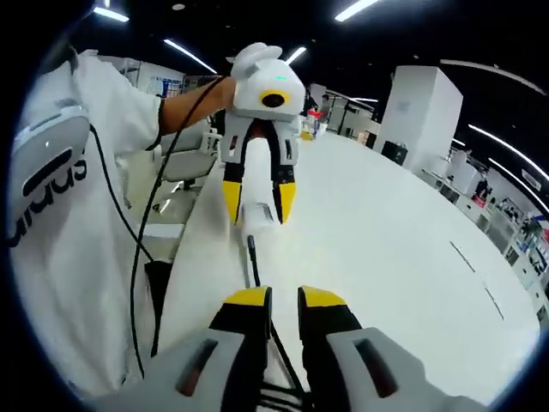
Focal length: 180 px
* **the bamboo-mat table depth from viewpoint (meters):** Not in frame
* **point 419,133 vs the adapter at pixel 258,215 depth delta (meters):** 1.886
